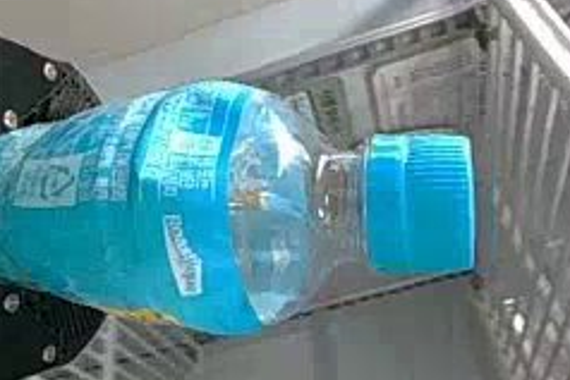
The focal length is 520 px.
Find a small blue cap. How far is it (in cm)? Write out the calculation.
Location: (420, 187)
Opposite edges: (419, 135), (419, 273)
Size in pixels = 273 - 135 = 138 px
Physical size: about 3.1 cm
Distance from the camera = focal length * physical size / size in pixels = 520 * 3.1 / 138 = 11.7 cm
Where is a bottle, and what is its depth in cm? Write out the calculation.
Location: (176, 206)
Opposite edges: (159, 94), (159, 314)
Size in pixels = 314 - 94 = 220 px
Physical size: about 5.0 cm
Distance from the camera = focal length * physical size / size in pixels = 520 * 5.0 / 220 = 11.8 cm
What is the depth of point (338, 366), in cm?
49.9
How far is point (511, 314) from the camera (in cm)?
39.1
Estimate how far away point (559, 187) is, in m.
0.22
